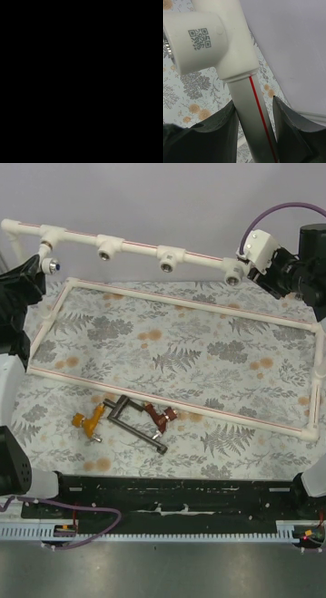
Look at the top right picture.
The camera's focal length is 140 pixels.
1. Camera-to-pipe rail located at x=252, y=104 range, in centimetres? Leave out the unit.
10.5
